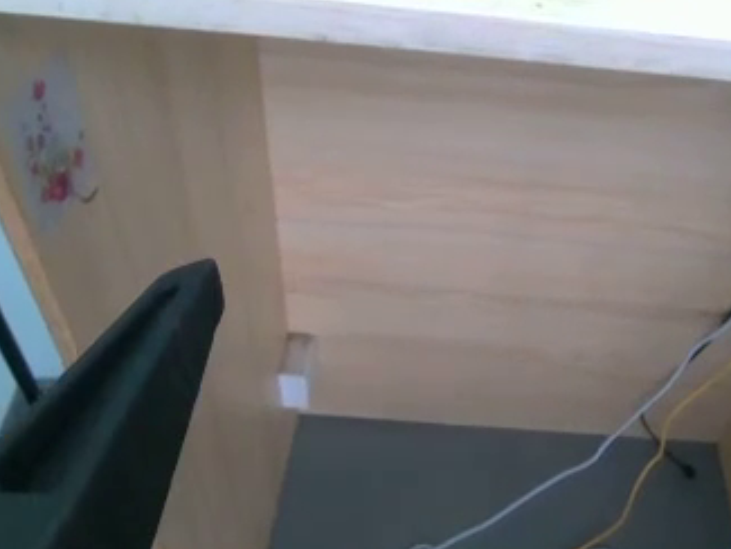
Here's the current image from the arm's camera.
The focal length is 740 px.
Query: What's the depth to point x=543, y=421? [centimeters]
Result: 124.3
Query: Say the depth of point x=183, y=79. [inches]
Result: 25.0
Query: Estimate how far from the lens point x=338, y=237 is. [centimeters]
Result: 102.1
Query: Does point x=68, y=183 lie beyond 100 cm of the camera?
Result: No
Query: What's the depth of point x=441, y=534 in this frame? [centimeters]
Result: 112.9
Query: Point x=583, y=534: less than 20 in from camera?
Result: No
